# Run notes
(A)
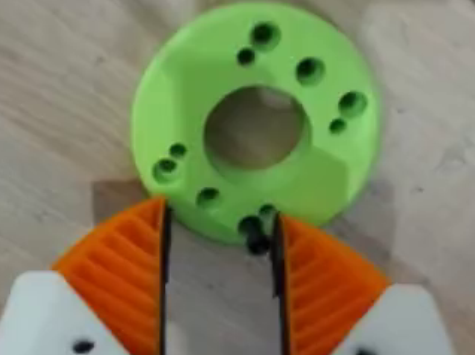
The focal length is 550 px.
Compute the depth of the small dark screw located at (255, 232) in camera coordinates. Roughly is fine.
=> 22 centimeters
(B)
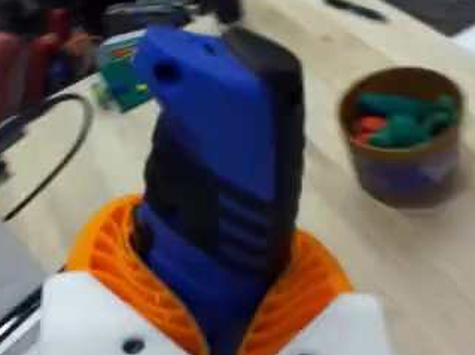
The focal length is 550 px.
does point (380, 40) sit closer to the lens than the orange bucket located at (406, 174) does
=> Nope
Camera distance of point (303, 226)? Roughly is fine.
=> 67 centimeters
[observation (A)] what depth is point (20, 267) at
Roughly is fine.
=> 23 centimeters
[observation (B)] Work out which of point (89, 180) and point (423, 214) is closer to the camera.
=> Point (423, 214)
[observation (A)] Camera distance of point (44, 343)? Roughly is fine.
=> 13 centimeters
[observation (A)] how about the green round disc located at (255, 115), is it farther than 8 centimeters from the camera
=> Yep
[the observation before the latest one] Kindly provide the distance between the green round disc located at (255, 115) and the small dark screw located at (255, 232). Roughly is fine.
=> 5 centimeters
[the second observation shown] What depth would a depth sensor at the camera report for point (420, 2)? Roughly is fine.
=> 237 centimeters
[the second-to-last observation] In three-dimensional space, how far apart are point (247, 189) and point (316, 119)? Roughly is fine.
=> 4 centimeters
